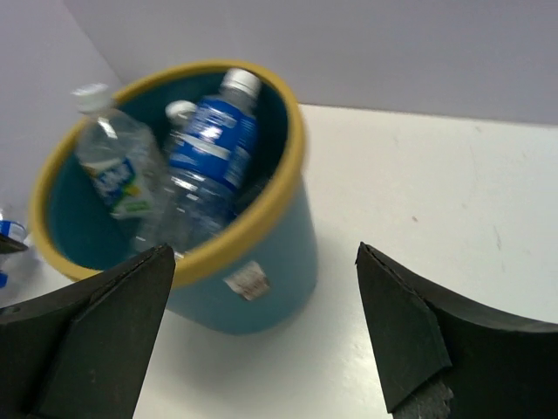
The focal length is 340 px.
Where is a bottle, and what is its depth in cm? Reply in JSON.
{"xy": [210, 157], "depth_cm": 28.7}
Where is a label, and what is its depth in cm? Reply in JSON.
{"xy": [248, 281], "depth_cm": 30.0}
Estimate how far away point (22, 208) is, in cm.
70.7
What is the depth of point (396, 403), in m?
0.101
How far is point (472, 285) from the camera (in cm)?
43.4
